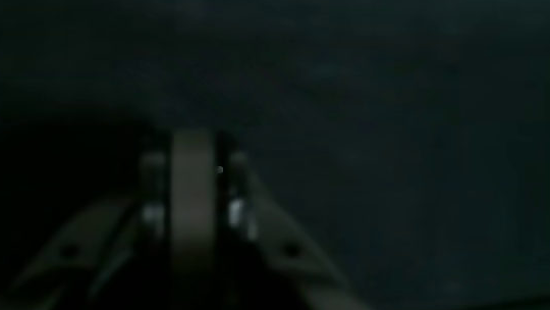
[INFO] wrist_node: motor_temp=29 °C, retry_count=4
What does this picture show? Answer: It shows a dim, blurry view of what seems to be a gripper in front of a dark surface.
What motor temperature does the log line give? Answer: The log line gives a motor temperature of 29 °C.
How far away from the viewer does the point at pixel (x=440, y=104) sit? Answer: approximately 15.5 centimeters
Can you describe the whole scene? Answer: The photo is very dark and blurry, so little detail can be made out. Part of what looks like a gripper, with a pale upright strip and sloping grey sides, rises from the lower left. Behind it is a dark, mostly plain area that can't be identified.
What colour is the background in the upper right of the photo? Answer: It is a very dark blue-grey, close to black.
